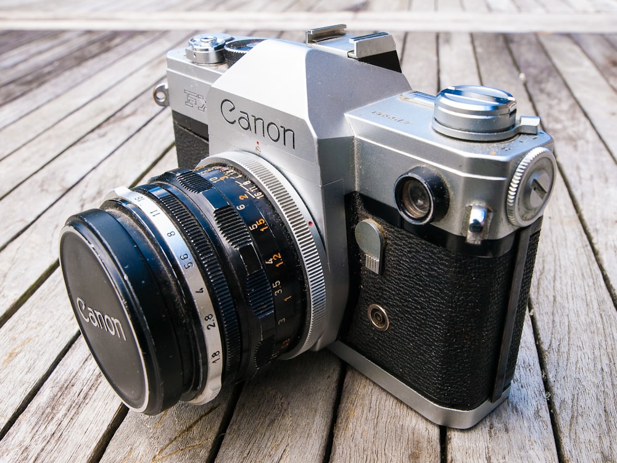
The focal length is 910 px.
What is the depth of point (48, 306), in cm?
30.9
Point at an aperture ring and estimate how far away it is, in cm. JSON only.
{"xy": [191, 282], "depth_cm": 22.5}
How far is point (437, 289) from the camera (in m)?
0.232
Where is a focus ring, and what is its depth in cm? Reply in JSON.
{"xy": [211, 273], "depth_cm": 22.8}
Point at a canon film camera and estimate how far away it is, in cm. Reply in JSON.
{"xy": [319, 228], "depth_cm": 24.4}
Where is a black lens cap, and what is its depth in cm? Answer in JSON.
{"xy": [121, 311], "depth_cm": 22.4}
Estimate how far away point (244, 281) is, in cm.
23.2
